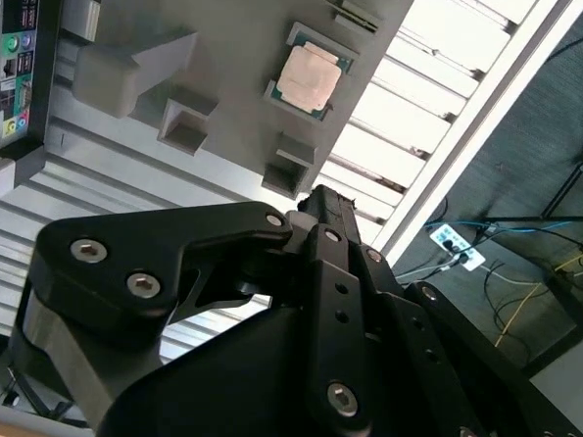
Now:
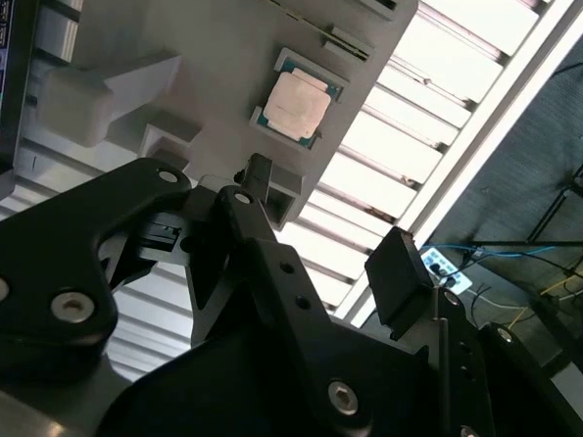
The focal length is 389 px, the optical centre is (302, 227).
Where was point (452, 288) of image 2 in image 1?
[463, 265]
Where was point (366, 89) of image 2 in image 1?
[376, 61]
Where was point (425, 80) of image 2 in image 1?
[434, 51]
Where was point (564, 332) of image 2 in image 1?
[578, 307]
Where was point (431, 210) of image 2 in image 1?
[440, 179]
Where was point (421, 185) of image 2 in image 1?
[430, 155]
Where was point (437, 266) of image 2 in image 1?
[450, 242]
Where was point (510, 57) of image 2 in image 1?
[518, 26]
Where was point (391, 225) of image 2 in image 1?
[400, 195]
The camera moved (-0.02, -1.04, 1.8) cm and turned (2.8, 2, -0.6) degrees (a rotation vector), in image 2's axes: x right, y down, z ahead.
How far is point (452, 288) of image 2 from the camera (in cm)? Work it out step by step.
In image 1: (463, 265)
Lens distortion: small
Corrected for the turn = (463, 265) rotated by (-2.8, -2, 0.6) degrees = (448, 285)
Disparity in x = 448 - 452 = -4 px, too small to triangulate
Depth by eye ~ 140.0 cm
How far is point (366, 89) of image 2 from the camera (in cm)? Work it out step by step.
In image 1: (376, 61)
Lens distortion: small
Corrected for the turn = (376, 61) rotated by (-2.8, -2, 0.6) degrees = (362, 85)
Disparity in x = 362 - 366 = -4 px, too small to triangulate
Depth by eye ~ 30.4 cm
